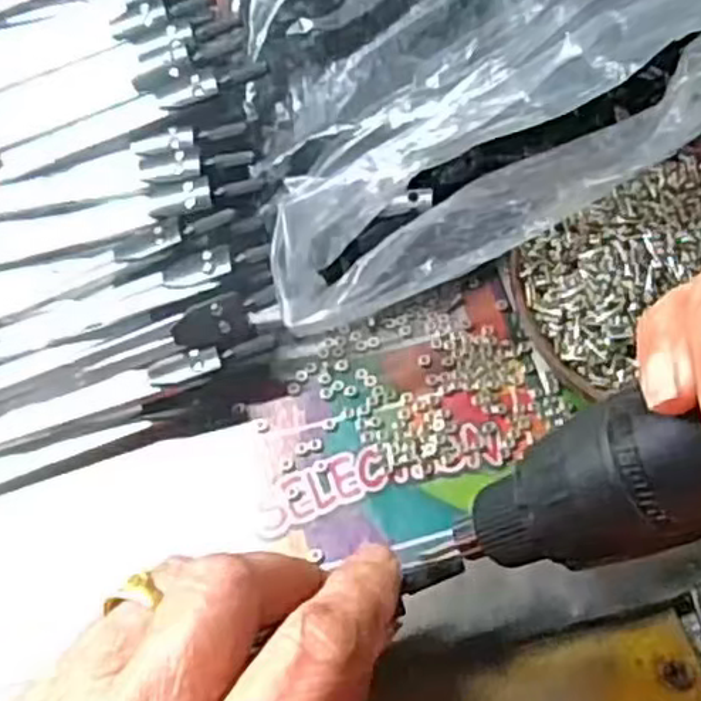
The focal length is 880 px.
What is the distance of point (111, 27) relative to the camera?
33.3 centimetres

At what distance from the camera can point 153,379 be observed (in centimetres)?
28.5

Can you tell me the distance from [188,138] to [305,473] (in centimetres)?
12.6

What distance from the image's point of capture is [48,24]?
34.7 cm

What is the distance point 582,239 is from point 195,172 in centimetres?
13.5

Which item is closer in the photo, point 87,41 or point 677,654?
point 677,654

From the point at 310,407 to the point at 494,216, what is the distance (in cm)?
8.8

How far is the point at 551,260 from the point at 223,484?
5.20 inches

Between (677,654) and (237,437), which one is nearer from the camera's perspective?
(677,654)

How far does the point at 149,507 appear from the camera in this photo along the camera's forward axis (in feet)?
0.963

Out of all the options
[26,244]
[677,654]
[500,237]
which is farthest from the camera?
[26,244]

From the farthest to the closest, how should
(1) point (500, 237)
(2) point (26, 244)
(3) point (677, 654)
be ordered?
(2) point (26, 244) > (1) point (500, 237) > (3) point (677, 654)

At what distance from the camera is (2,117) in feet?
1.090

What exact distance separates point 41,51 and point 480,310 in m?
0.194

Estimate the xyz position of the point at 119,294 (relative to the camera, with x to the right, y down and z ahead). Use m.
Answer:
(-0.075, -0.019, 0.296)

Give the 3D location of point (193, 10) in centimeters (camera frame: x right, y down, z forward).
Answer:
(-5.9, -12.9, 33.1)

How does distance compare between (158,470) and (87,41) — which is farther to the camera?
(87,41)

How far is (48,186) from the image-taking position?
1.048 feet

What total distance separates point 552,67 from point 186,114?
13.0 cm

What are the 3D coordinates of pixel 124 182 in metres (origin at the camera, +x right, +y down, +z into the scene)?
(-0.078, -0.059, 0.313)

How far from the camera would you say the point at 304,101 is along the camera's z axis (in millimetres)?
328

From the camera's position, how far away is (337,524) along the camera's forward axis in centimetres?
27.6

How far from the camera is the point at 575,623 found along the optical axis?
0.844 feet
